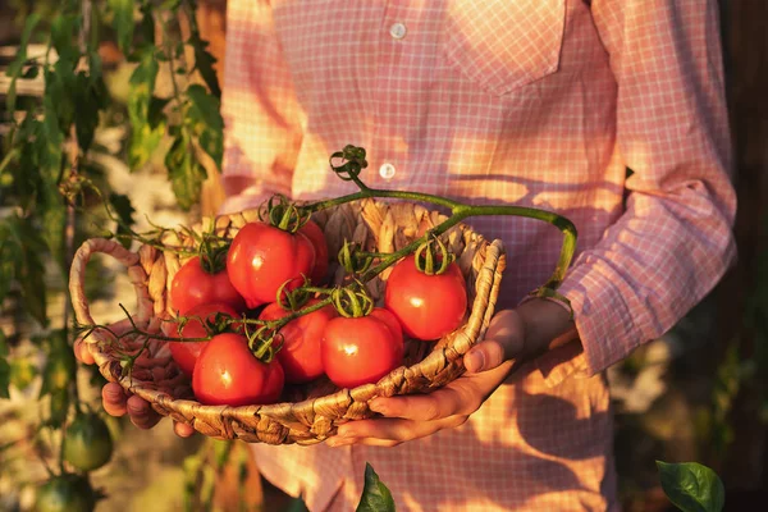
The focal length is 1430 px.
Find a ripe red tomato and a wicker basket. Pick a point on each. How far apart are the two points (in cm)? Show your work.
Ripe red tomato: at (234, 374), depth ~ 104.4 cm
Wicker basket: at (316, 396), depth ~ 111.8 cm
Gap across the image ~ 6.1 cm
Depth gap = 111.8 - 104.4 = 7.4 cm
Straight-line distance = sqrt(gap across the image**2 + depth gap**2) = sqrt(6.1**2 + 7.4**2) = 9.6 cm
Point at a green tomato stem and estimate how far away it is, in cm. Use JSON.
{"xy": [458, 218], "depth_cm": 111.4}
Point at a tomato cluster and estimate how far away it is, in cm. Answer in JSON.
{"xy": [307, 333], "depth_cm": 110.1}
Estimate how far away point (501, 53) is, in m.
1.191
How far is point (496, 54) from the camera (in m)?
1.188
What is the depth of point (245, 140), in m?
1.389
